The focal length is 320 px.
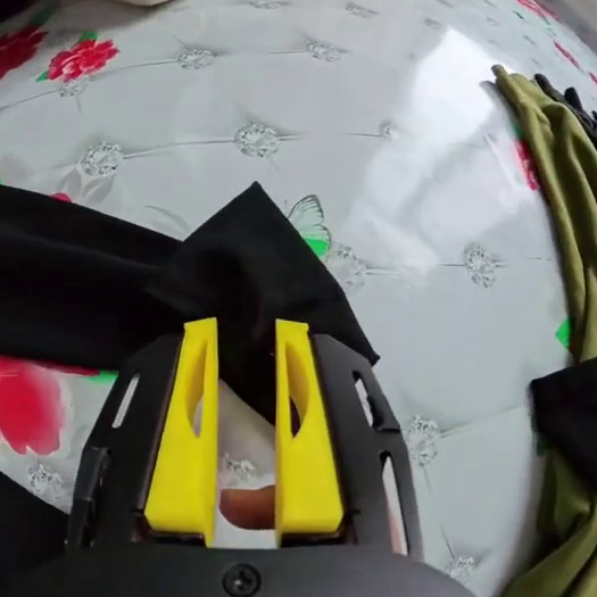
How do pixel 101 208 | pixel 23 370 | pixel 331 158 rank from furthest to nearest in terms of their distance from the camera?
pixel 331 158 → pixel 101 208 → pixel 23 370

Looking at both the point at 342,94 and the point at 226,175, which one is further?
the point at 342,94

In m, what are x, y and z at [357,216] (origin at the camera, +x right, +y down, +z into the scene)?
(0.042, -0.057, 0.222)

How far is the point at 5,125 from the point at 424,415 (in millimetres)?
433

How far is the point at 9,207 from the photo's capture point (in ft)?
0.543

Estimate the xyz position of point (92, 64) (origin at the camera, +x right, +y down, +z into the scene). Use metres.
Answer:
(-0.188, -0.245, 0.229)

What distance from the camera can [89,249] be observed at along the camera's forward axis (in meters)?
0.174

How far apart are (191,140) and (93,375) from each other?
0.595 ft

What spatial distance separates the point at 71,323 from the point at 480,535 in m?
0.328

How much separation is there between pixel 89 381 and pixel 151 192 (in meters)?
0.133

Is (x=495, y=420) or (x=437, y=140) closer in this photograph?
(x=495, y=420)

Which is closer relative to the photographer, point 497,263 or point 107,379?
point 107,379

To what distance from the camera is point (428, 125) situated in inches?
10.45

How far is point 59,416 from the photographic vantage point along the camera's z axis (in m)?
0.147

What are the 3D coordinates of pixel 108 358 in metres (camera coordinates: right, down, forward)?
(-0.111, 0.034, 0.163)

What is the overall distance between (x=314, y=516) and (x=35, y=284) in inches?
8.12

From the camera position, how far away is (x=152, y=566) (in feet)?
0.123

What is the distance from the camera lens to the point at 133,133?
8.30 inches

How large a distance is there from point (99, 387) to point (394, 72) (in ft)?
1.242

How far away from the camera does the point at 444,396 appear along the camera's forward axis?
0.658 ft

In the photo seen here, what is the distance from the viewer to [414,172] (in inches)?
9.63

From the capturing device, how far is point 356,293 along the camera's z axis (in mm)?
205

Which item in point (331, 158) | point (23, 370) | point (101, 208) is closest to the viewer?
point (23, 370)
